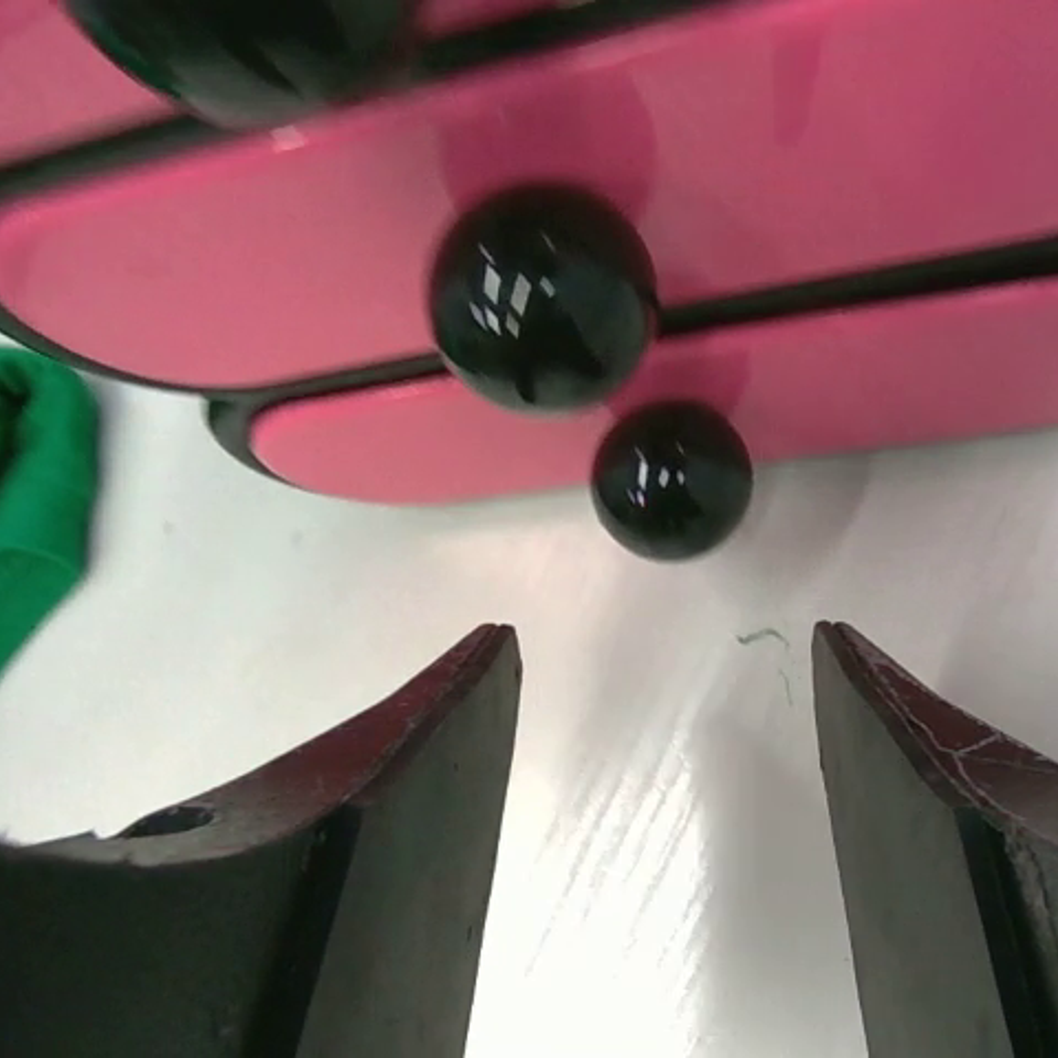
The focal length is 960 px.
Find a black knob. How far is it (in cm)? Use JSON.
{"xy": [671, 474], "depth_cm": 16.1}
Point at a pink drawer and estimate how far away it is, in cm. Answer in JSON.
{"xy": [1001, 358], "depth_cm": 15.8}
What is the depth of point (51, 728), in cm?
24.5
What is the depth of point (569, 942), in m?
0.189
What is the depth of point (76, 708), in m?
0.245
